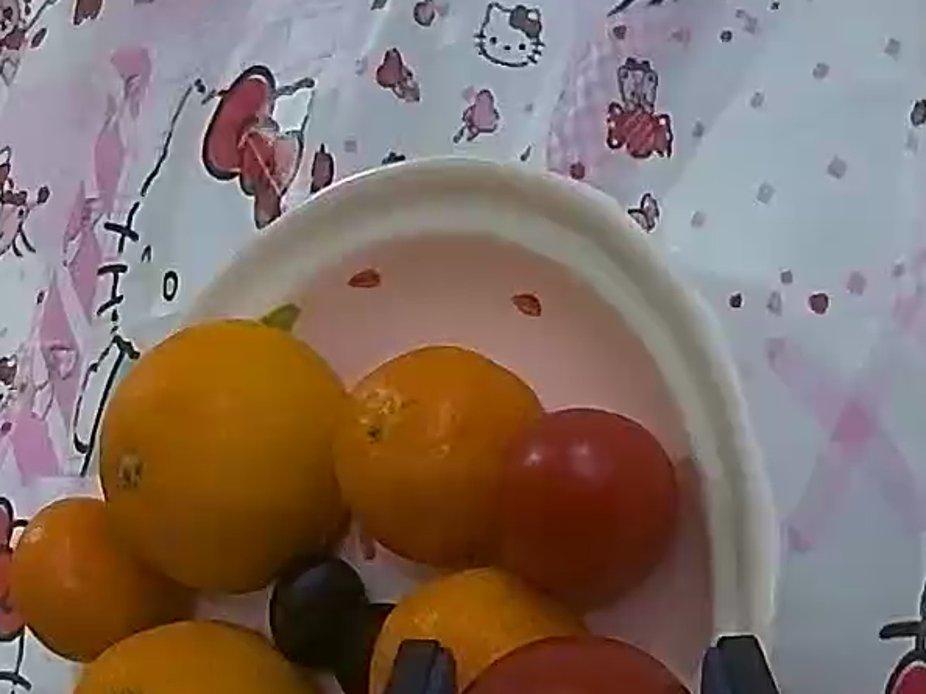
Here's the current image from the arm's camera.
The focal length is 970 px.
Q1. Which vertical direction in the image is the red tomato near (594, 481) from the white plate near (507, 262)? Answer up or down.
A1. down

Q2. At a 5.8 cm opening, is the red tomato near (594, 481) narrow enough for the gripper fingers?
A2. Yes

